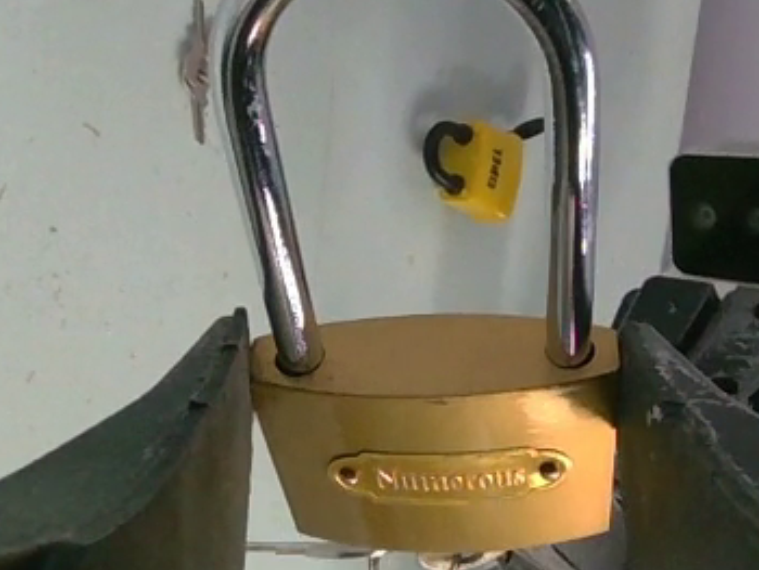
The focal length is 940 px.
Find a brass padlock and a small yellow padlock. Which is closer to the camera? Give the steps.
Brass padlock: pixel (434, 415), depth ≈ 13.2 cm
Small yellow padlock: pixel (473, 150), depth ≈ 47.3 cm
Depths: 13.2 < 47.3
Closer: brass padlock
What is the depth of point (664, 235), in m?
0.77
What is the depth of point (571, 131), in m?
0.11
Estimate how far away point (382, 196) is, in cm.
45.0
